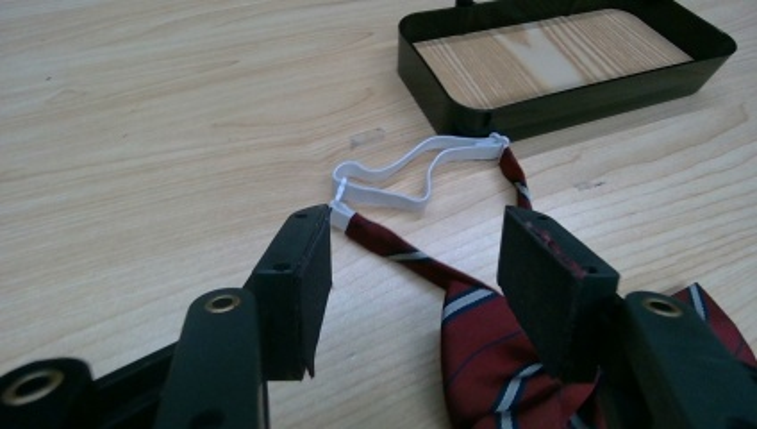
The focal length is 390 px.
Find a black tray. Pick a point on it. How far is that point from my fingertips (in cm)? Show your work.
Where the fingertips would meet: at (411, 240), depth ≈ 11.4 cm
Black tray: at (536, 102), depth ≈ 20.4 cm
Forward = object depth − fingertip depth = 20.4 − 11.4 = 9.0 cm
Right of the fingertips ≈ 7.4 cm
Down from the fingertips ≈ -6.7 cm
Distance = √(forward² + right² + down²) = √(9.0² + 7.4² + (-6.7)²) = 13.4 cm
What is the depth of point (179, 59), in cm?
25.8
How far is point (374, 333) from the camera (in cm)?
16.1
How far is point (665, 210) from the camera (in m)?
0.203
